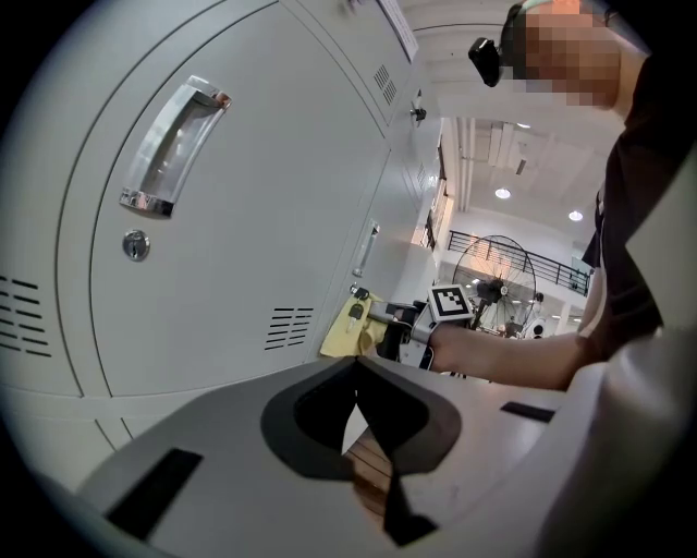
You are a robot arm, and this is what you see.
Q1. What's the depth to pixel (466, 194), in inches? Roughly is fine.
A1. 164 inches.

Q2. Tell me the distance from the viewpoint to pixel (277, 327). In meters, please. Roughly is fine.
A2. 0.20 meters.

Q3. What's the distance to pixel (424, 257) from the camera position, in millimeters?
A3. 531 millimeters.

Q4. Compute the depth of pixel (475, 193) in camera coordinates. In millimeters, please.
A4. 4085 millimeters.

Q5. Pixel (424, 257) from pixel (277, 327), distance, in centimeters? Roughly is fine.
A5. 50 centimeters.

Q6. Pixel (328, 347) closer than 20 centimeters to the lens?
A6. No.

